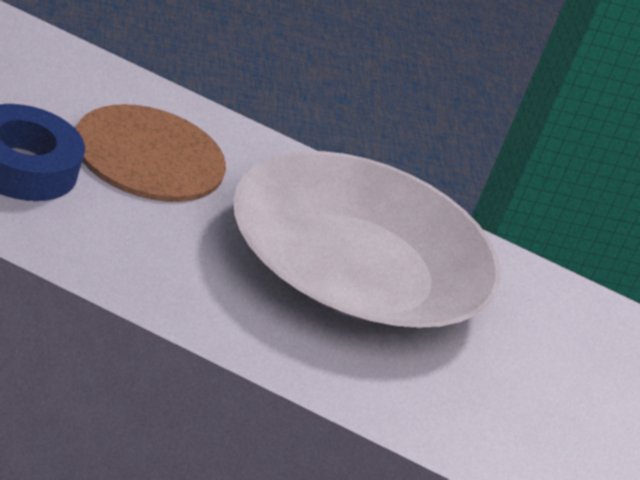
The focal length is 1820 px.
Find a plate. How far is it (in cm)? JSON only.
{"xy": [367, 239], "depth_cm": 103.0}
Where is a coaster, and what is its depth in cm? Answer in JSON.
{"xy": [151, 153], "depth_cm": 103.3}
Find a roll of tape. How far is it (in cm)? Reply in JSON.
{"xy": [48, 148], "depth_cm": 99.8}
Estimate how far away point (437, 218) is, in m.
1.046
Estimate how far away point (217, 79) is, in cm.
323.4
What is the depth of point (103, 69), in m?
1.097
